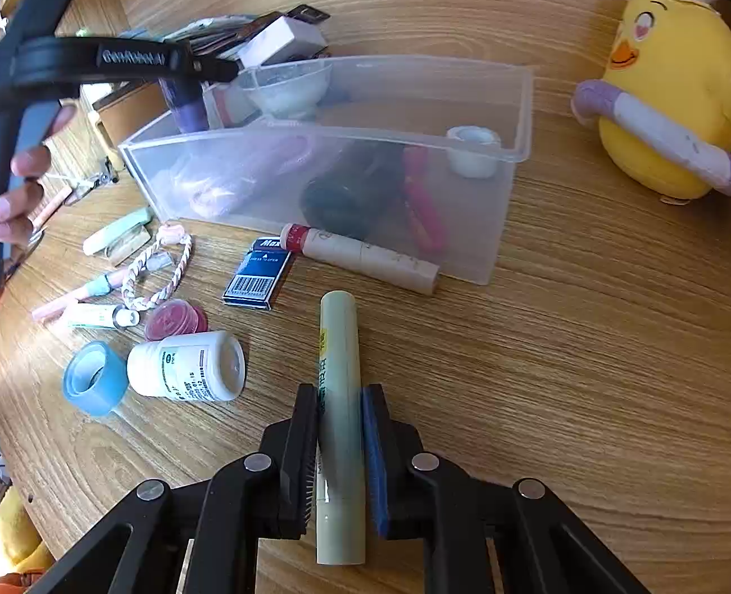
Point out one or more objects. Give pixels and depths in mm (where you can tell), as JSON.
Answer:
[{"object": "blue packet", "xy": [258, 275], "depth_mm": 177}, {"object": "beige tube", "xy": [364, 258], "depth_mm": 163}, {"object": "blue tape roll", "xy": [94, 379]}, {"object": "braided cord", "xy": [162, 269]}, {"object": "pale green tube", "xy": [338, 342], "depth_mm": 131}, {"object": "pink tin", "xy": [173, 320], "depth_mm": 153}]

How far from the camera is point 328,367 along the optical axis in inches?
4.88

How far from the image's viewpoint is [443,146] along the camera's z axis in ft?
0.37

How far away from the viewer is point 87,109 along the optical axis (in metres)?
0.35

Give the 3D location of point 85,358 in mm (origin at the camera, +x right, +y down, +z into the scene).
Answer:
(-153, 32, 143)

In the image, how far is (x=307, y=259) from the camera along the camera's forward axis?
0.19m

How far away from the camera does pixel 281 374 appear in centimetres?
14.4

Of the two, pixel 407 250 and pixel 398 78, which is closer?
pixel 407 250

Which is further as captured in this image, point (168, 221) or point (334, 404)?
point (168, 221)

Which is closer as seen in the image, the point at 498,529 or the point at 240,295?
the point at 498,529

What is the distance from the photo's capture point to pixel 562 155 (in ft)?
0.79

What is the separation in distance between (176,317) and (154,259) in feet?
0.24

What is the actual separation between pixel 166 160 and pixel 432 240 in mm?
172

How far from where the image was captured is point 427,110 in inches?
9.74

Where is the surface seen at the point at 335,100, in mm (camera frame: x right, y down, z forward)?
(-23, -175, 272)

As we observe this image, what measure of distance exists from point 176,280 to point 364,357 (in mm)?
127

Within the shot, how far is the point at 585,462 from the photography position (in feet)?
0.33

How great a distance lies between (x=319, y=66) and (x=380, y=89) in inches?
2.26
